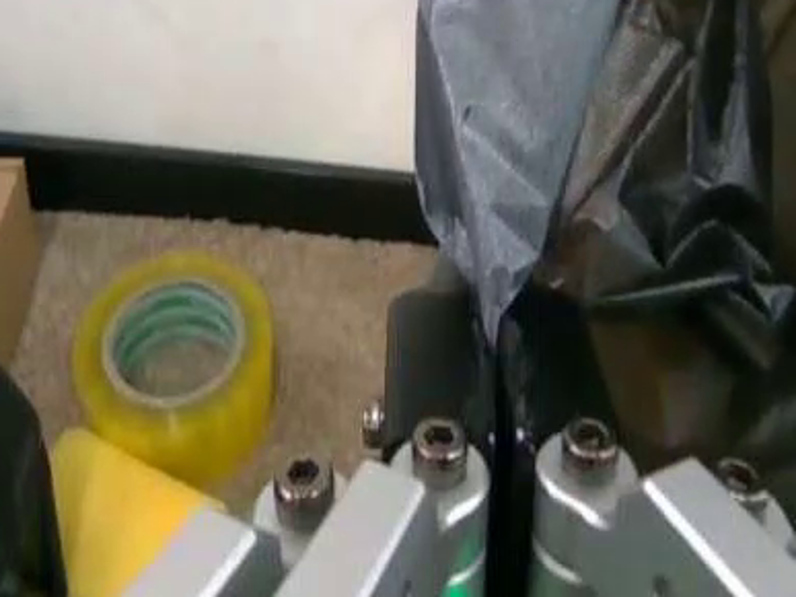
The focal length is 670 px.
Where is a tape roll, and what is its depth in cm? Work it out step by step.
Pixel: (192, 433)
Endpoints: (85, 314), (270, 403)
Size in pixels = sqrt((270 - 85)^2 + (403 - 314)^2) = 205 px
True size ≈ 12.8 cm
Distance from the camera = focal length * true size / size in pixels = 670 * 12.8 / 205 = 41.8 cm
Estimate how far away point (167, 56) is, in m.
0.480
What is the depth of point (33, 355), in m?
0.459
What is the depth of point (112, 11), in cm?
46.1
